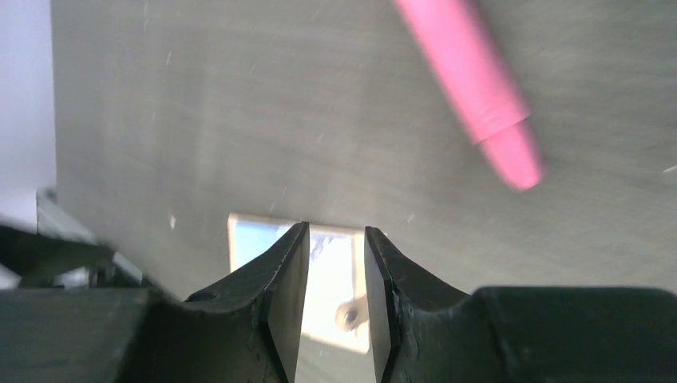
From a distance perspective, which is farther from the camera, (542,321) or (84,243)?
(84,243)

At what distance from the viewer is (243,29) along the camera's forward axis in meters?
0.313

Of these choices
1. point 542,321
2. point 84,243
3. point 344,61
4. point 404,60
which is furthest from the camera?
point 84,243

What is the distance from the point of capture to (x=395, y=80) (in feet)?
0.809

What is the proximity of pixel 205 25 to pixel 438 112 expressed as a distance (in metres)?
0.250

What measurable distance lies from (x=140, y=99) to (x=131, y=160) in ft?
0.269

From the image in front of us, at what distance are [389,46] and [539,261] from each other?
6.89 inches

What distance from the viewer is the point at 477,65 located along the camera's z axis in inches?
7.60

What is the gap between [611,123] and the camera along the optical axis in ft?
0.613

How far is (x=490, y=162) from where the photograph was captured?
0.726ft

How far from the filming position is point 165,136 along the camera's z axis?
1.297 feet

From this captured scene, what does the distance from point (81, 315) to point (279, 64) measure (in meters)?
0.293

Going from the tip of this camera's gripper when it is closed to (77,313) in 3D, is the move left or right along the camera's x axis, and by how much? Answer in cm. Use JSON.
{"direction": "left", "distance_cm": 2.2}

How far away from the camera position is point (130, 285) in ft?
1.573

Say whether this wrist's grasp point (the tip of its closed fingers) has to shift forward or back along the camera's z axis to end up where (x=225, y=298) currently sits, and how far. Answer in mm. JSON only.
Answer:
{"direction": "back", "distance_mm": 80}

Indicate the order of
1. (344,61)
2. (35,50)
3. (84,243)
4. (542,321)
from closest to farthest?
(542,321) → (344,61) → (84,243) → (35,50)

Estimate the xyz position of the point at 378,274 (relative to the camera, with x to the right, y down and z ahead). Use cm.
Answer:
(1.0, 2.3, 9.7)

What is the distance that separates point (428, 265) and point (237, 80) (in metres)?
0.239

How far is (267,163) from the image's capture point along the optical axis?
0.320 meters

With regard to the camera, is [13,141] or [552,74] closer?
[552,74]

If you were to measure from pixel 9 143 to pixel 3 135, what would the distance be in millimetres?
14

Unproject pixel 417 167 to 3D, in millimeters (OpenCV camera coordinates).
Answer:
(55, -18, 247)

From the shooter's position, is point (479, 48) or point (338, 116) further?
point (338, 116)

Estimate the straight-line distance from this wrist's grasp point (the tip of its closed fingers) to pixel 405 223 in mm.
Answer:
120

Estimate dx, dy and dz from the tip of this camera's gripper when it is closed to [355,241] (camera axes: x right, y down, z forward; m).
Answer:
(0.015, 0.023, 0.131)

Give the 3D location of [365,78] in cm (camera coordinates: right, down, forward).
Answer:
(1.8, -8.5, 25.8)

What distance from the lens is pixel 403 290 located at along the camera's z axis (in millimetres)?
76
